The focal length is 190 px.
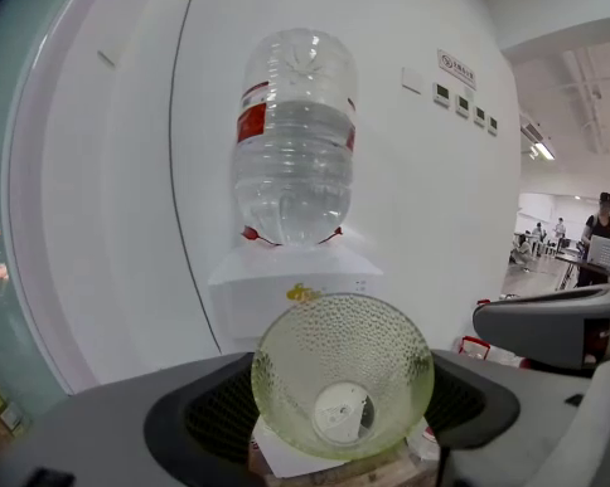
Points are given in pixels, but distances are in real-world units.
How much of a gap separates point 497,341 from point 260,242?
0.365 metres

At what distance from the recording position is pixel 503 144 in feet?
2.137

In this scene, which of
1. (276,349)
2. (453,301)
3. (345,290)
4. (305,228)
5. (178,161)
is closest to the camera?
(276,349)

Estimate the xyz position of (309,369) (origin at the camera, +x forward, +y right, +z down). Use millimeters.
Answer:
(93, 0, 69)

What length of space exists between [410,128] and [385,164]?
0.609 ft

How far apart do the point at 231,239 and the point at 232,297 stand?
0.936ft

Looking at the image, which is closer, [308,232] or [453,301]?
[308,232]

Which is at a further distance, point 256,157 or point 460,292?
point 460,292

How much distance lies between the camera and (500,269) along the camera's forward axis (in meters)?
0.802

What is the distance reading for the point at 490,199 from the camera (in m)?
0.694

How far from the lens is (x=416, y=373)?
7.3cm

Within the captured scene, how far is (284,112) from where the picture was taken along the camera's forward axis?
286 millimetres

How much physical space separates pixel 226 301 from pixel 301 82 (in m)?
0.381

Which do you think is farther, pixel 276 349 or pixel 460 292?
pixel 460 292

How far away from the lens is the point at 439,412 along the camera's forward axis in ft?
0.191

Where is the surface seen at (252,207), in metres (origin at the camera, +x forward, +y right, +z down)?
(0.338, -0.093, -0.065)

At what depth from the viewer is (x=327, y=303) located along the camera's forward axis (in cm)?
9.9

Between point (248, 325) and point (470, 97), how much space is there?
4.036 feet

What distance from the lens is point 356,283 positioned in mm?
306

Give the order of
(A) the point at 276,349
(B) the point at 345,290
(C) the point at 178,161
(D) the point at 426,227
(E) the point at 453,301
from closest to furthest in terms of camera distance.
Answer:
(A) the point at 276,349 → (B) the point at 345,290 → (C) the point at 178,161 → (D) the point at 426,227 → (E) the point at 453,301

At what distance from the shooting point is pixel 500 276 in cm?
81.3

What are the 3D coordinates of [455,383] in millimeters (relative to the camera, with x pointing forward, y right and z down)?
(52, 61, 59)

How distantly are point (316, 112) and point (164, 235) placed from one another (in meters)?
0.501
